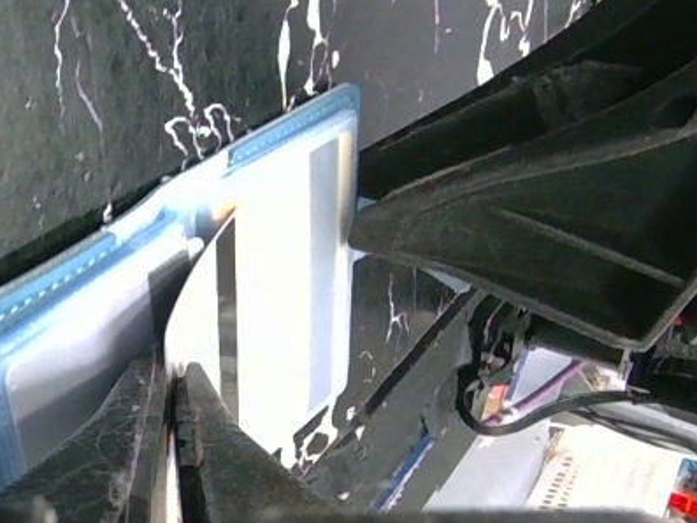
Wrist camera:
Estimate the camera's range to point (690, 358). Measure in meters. 0.439 meters
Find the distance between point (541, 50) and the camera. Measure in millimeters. 221 millimeters
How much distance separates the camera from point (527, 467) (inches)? 30.2 inches
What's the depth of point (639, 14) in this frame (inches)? 8.2 inches
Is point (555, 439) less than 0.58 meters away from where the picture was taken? no
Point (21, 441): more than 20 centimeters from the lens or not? no
